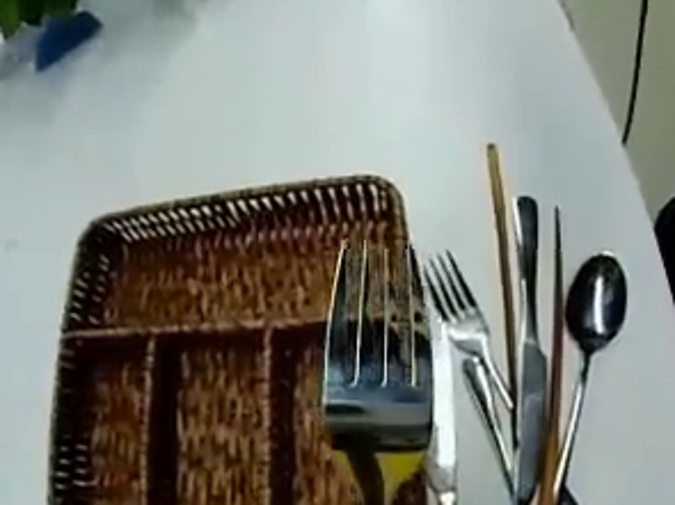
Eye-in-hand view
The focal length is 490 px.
the table at <419, 21> distance from viewpoint: 18 inches
depth reading for the brown wicker tray at <110, 387>: 13 inches
depth to the point at <257, 428>: 12 inches
depth margin the point at <101, 151> over the spoon at <596, 298>: 7 inches
depth to the point at <129, 307>: 14 inches
